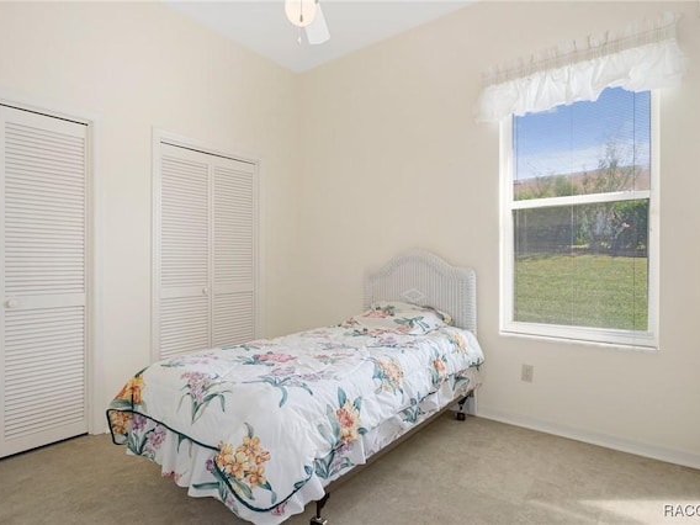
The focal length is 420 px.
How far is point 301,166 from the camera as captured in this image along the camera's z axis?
433 centimetres

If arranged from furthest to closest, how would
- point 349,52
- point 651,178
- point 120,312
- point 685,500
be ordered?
point 349,52 > point 120,312 > point 651,178 > point 685,500

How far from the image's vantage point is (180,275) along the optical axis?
11.1ft

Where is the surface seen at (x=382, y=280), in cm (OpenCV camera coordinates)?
(28, 15, 360)

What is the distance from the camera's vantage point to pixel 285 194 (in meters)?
4.22

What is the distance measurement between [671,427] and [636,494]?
58 centimetres

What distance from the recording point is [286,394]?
5.40 feet

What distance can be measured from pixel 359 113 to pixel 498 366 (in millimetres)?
2445

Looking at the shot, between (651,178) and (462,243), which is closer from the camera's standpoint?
(651,178)

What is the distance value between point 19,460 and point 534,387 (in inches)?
126

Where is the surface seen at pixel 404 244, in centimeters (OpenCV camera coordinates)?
(46, -15, 354)

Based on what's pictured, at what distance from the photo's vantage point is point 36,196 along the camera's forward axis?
104 inches

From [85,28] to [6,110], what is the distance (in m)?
0.74

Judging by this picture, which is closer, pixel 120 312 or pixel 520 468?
pixel 520 468

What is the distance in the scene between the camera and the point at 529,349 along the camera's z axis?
289 cm

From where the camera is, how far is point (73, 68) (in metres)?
2.77

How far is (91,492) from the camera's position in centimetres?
214

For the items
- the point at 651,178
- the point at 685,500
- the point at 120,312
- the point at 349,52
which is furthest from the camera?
the point at 349,52

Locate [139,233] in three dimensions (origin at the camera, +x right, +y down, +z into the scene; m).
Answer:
(-1.51, -0.21, 3.10)

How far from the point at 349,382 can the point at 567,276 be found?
1.82 meters

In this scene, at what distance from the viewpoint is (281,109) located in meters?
4.19

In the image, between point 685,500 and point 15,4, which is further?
point 15,4

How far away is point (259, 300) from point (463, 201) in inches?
80.4
